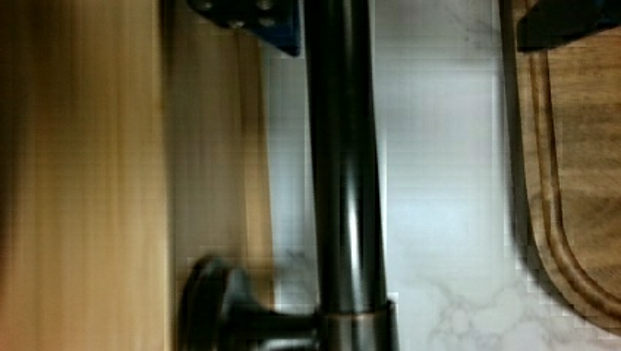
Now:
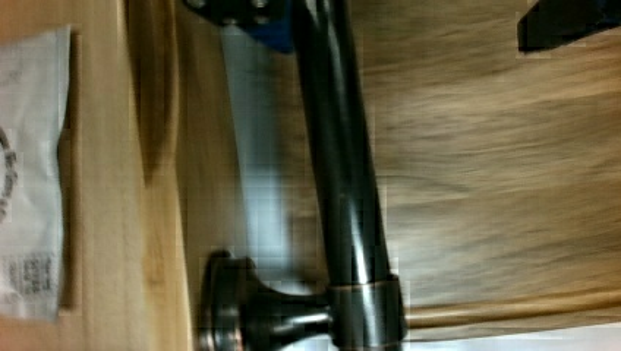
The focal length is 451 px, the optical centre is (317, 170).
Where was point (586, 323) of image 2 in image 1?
out of view
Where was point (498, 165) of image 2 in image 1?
out of view
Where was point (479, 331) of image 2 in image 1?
out of view
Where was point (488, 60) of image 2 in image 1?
out of view
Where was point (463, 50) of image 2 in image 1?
out of view
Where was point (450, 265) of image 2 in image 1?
out of view
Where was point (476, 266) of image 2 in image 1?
out of view
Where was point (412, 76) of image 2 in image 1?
out of view
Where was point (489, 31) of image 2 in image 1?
out of view
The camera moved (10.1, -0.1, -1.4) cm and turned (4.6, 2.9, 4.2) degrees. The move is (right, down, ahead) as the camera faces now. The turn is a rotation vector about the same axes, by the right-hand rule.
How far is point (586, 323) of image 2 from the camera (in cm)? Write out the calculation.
In image 1: out of view, so can't triangulate
Estimated depth ≈ 21.2 cm
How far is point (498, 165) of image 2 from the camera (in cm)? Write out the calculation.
In image 1: out of view, so can't triangulate
Estimated depth ≈ 22.0 cm
